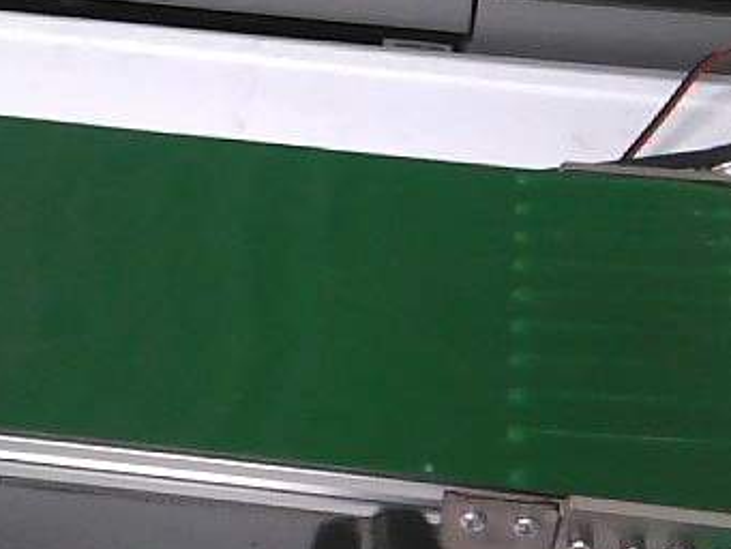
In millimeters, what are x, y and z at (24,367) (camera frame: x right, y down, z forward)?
(-102, 28, 314)

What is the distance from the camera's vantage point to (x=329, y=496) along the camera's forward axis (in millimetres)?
297

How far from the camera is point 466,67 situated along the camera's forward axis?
52.3cm

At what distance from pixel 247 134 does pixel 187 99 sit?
0.128 ft

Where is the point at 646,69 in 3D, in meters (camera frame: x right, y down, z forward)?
(0.140, -0.102, 0.526)

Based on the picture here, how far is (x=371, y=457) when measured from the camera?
0.968 feet

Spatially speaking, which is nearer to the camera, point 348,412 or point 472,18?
point 348,412

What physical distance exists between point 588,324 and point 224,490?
0.124m

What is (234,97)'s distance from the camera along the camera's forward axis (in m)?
0.509

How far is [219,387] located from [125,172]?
10.3cm

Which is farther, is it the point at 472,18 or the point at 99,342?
the point at 472,18

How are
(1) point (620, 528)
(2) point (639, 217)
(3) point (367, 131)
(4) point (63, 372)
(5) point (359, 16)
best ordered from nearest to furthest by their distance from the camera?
(1) point (620, 528) → (4) point (63, 372) → (2) point (639, 217) → (3) point (367, 131) → (5) point (359, 16)

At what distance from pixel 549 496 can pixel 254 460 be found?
0.083m

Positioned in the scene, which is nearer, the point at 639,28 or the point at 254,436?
the point at 254,436

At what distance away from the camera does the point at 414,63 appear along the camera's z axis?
0.525 metres

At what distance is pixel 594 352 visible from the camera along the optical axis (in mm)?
321

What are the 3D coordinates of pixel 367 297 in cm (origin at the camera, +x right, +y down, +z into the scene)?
(0.1, 0.7, 33.6)

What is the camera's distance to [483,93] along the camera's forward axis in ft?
1.679

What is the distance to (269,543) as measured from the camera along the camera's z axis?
0.332 metres

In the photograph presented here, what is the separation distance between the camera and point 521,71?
1.713 ft

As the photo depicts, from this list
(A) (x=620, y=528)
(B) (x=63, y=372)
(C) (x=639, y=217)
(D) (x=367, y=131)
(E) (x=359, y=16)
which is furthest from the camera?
(E) (x=359, y=16)

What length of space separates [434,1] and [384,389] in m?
0.270

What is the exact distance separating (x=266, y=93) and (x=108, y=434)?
252 mm
